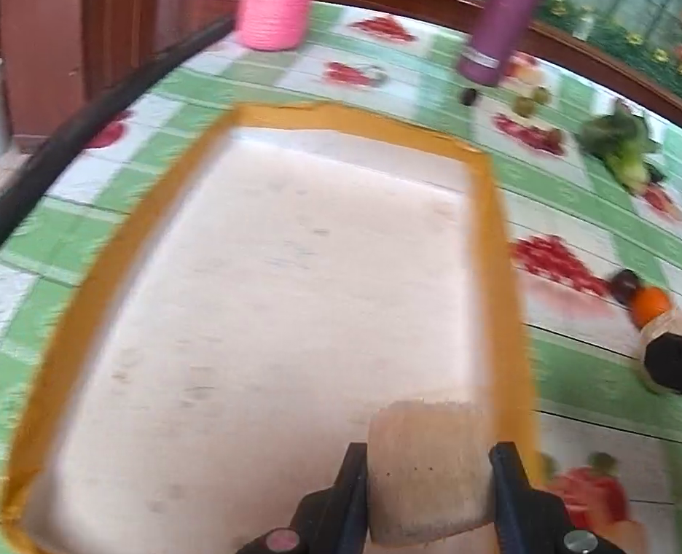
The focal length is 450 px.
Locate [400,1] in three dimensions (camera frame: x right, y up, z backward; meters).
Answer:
(0.123, 0.771, -1.072)

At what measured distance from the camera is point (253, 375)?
198 millimetres

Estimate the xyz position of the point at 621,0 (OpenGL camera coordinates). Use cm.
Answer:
(78.8, 90.4, -98.8)

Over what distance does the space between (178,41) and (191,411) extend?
0.419 metres

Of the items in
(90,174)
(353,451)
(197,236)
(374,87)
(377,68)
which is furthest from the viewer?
(377,68)

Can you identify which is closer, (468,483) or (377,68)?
(468,483)

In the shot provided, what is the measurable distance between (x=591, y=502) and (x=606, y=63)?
1.322 metres

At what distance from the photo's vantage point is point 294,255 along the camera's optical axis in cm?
25.1

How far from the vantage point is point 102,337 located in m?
0.192

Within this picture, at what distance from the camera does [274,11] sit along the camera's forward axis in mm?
407

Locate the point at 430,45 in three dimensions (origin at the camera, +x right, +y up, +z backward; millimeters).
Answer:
(109, 327, -559)

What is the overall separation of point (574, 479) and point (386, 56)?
1.601 feet

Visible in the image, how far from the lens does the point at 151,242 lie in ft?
0.766

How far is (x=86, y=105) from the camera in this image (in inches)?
12.79

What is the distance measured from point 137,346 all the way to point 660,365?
8.51 inches

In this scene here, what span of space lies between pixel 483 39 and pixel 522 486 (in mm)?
525

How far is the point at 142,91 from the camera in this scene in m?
0.344

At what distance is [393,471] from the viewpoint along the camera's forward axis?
9.6 centimetres

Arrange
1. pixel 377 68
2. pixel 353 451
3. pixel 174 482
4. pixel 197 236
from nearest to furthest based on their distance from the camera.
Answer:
pixel 353 451, pixel 174 482, pixel 197 236, pixel 377 68

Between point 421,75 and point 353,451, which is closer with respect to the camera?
point 353,451

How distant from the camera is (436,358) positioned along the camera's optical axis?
22.0 centimetres

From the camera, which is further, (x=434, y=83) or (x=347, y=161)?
(x=434, y=83)

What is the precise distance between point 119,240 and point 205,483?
118 mm
